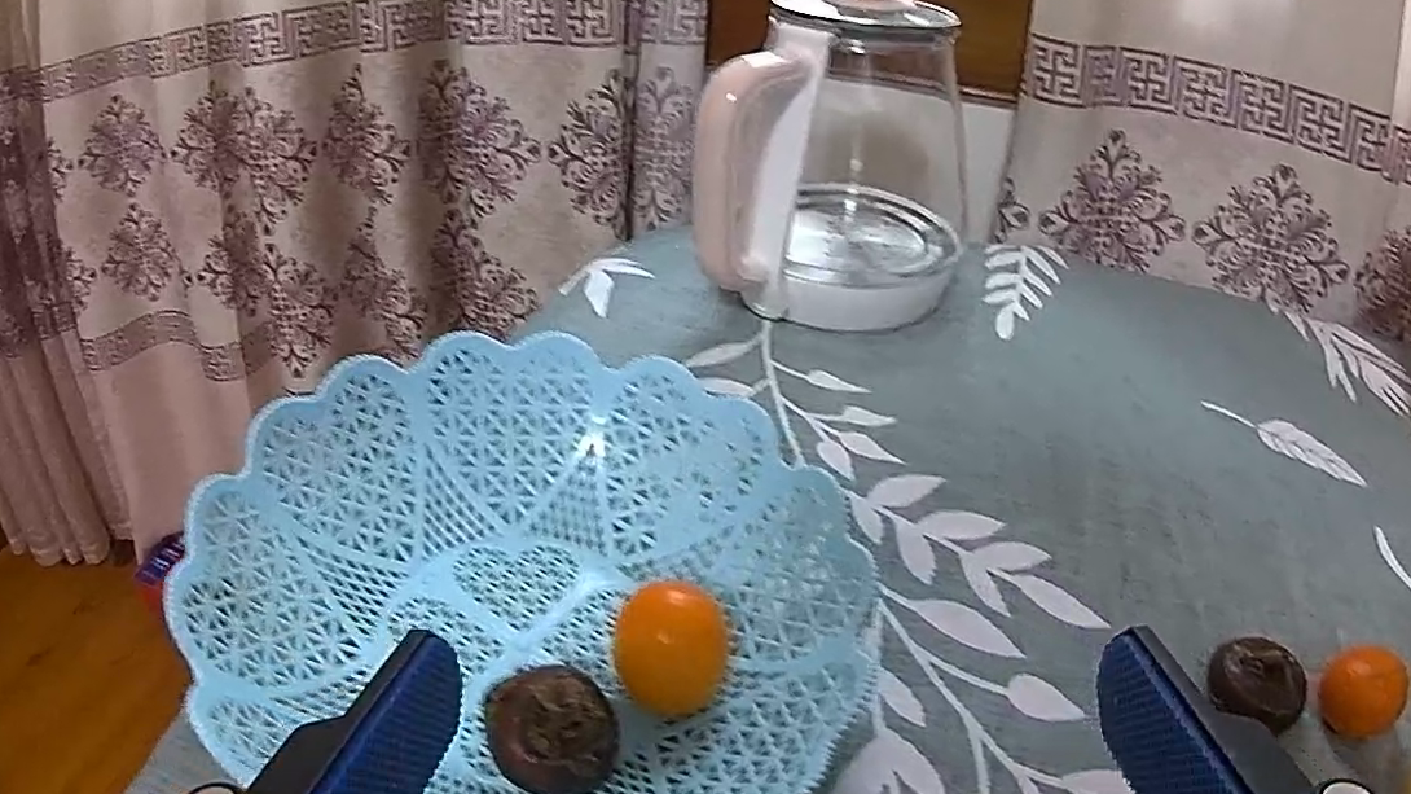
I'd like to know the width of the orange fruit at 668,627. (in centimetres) 3.5 centimetres
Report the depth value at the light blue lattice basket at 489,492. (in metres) 0.295 metres
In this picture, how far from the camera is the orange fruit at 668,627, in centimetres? 23.0 centimetres
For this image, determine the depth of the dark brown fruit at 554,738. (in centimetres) 20.9 centimetres
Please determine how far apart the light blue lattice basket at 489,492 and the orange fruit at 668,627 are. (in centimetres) 10.7 centimetres
